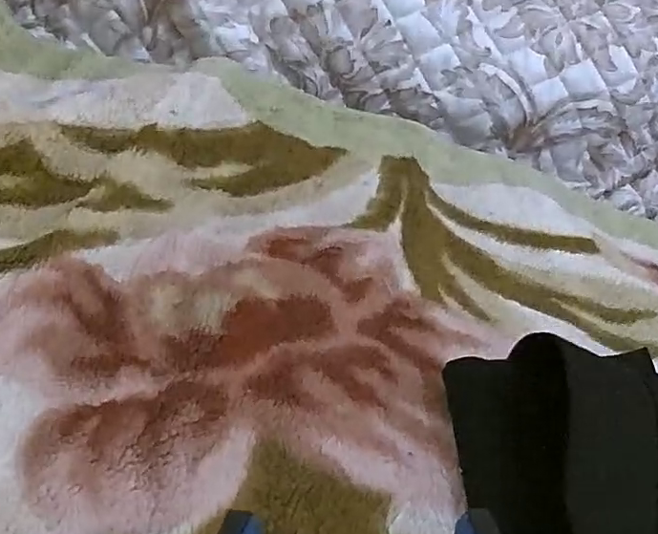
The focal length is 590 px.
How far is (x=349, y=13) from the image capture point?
43.7cm

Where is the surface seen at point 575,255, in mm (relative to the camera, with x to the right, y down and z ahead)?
(159, -12, 360)

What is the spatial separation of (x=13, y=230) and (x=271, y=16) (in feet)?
0.969

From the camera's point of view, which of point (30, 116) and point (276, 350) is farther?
point (30, 116)

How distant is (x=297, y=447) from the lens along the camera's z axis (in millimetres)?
192

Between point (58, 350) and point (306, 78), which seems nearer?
point (58, 350)

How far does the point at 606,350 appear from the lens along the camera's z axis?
0.988 feet

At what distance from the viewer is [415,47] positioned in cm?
45.0

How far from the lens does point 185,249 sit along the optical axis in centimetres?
27.8

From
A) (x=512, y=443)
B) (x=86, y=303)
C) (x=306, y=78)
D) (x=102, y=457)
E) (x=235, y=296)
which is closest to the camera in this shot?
(x=102, y=457)

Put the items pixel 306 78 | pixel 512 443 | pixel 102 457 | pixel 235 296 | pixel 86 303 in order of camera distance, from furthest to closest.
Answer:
pixel 306 78, pixel 235 296, pixel 86 303, pixel 512 443, pixel 102 457

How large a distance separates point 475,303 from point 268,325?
12.9 cm

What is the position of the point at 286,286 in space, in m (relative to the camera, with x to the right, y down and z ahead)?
(-0.019, 0.008, 0.263)

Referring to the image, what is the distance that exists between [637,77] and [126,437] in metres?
0.484

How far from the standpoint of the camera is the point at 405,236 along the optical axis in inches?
13.37

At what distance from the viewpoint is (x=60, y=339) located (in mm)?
208

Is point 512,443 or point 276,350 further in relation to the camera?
point 276,350

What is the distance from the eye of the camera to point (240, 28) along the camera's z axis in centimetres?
43.9

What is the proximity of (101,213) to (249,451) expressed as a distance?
0.136 meters

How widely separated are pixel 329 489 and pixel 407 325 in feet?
0.336

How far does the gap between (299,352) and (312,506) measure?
6.8cm

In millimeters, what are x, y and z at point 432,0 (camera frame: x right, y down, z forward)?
(80, -221, 440)

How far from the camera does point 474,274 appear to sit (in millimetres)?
337
